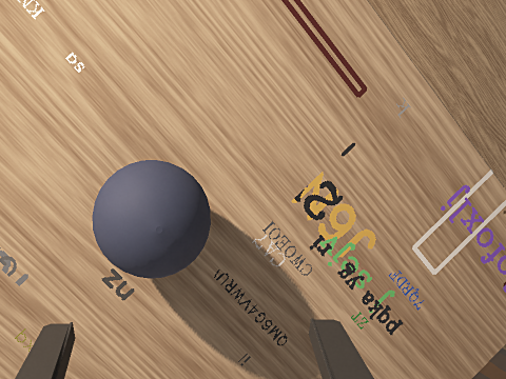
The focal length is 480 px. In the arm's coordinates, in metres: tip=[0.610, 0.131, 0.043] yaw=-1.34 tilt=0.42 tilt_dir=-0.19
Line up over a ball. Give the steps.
Ball: pixel (151, 219)
Spot straight below the gripper: (148, 237)
Gap right in the image ≈ 0.001 m
Gap up in the image ≈ 0.009 m
Image right, in the arm's axes = (cos(yaw), sin(yaw)) = (cos(-1.34), sin(-1.34)) = (0.229, -0.973)
Image up, in the arm's axes = (-sin(yaw), cos(yaw)) = (0.973, 0.229)
Move = gap right × image right + gap up × image up = 0.001 × (0.229, -0.973) + 0.009 × (0.973, 0.229) = (0.009, 0.001) m
New position = tip + move = (0.610, 0.131) + (0.009, 0.001) = (0.619, 0.132) m
Length of the move = √(0.009² + 0.001²) = 0.009 m
Lined up to begin with (within 0.02 m)? 0.009 < 0.02, so yes
